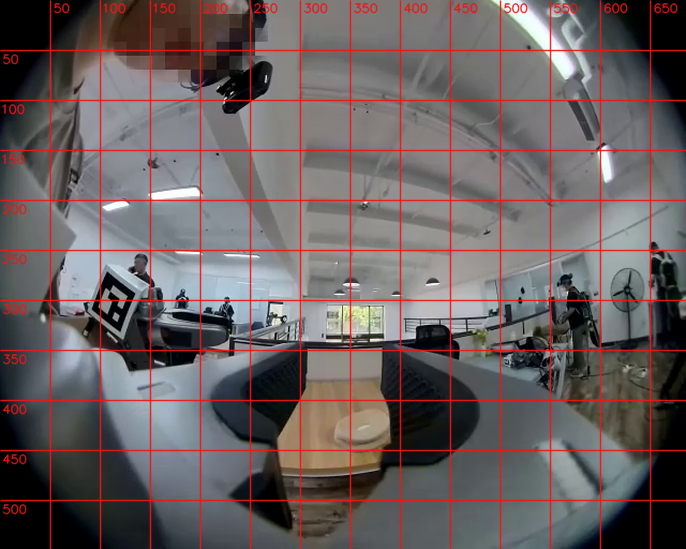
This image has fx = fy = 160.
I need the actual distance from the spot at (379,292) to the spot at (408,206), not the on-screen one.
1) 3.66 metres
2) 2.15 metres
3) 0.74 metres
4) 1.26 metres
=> 1) 3.66 metres
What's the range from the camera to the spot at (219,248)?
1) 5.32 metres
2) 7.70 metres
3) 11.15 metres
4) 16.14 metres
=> 1) 5.32 metres
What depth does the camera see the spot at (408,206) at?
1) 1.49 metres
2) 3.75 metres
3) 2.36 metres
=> 2) 3.75 metres
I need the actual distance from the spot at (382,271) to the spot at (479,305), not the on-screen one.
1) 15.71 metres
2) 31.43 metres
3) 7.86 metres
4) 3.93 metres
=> 4) 3.93 metres
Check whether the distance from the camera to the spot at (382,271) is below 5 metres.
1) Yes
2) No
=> 2) No
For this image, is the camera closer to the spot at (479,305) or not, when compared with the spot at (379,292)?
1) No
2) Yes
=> 2) Yes
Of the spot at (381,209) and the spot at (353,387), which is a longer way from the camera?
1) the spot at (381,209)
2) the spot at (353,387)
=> 1) the spot at (381,209)
